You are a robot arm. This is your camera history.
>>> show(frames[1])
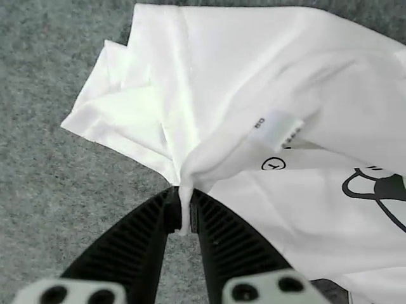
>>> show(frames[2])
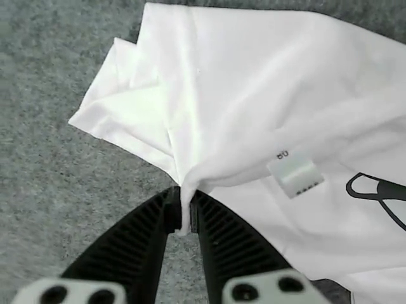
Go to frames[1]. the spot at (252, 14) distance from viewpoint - 0.136 m
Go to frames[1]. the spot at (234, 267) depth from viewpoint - 0.084 m
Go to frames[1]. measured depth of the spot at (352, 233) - 0.169 m
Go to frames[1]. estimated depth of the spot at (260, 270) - 0.081 m
